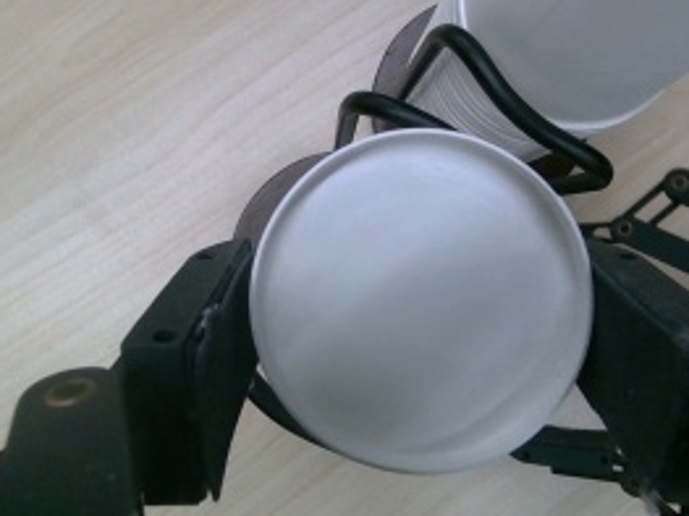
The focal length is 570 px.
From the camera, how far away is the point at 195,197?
0.274 meters

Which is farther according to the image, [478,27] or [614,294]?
[478,27]

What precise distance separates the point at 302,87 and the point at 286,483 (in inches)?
7.61

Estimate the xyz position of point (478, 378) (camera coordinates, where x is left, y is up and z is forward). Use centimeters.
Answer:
(-2.1, -1.9, 8.9)

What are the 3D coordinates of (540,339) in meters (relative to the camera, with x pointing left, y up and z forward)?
(-0.031, -0.013, 0.089)

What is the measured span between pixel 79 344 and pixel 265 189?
114mm

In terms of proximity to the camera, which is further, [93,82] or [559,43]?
[93,82]

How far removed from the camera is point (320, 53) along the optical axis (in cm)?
27.9

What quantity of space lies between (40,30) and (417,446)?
0.274 m

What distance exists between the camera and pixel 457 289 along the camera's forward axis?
9.0 cm

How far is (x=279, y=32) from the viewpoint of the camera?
0.277m

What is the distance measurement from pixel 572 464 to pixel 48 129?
0.266 metres

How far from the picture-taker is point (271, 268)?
9.2cm

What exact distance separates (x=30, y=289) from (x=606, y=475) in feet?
0.838

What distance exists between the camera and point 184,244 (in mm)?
274

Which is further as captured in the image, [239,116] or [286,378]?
[239,116]

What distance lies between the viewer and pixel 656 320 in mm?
75

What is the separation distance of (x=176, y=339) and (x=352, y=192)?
3.6 centimetres

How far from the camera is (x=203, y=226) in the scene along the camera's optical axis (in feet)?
0.902

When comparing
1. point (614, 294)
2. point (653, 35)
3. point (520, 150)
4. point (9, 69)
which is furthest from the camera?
point (9, 69)

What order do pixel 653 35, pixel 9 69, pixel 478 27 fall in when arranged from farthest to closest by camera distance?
1. pixel 9 69
2. pixel 478 27
3. pixel 653 35

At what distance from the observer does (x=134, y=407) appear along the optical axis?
2.83 inches

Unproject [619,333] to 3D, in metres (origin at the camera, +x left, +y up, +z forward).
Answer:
(-0.040, -0.011, 0.083)
